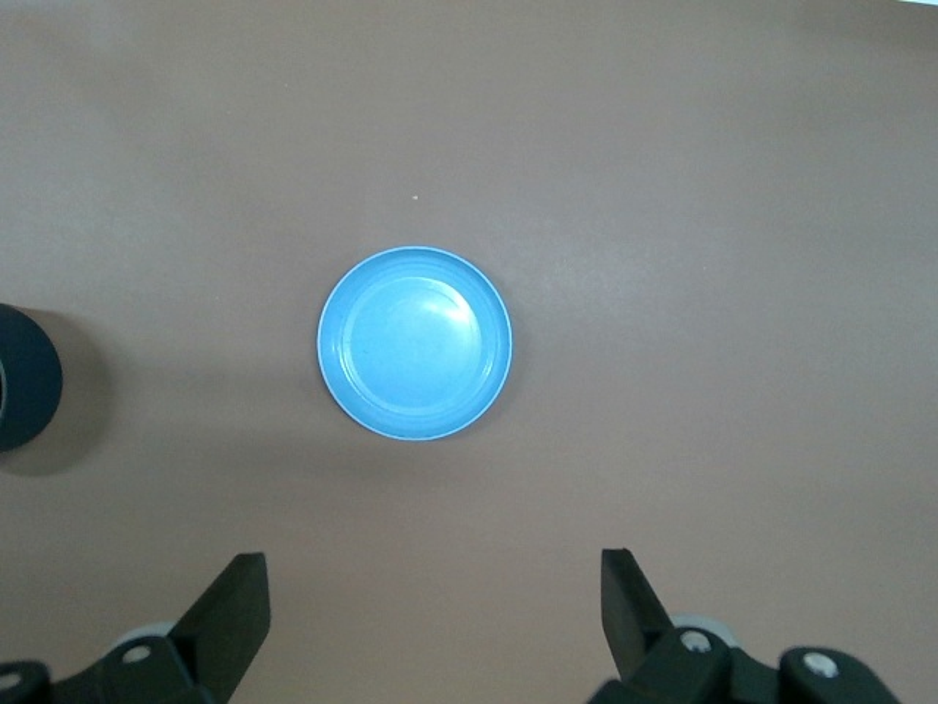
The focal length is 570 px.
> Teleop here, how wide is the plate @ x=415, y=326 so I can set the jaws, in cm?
19.9 cm
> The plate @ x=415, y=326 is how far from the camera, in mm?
593 mm
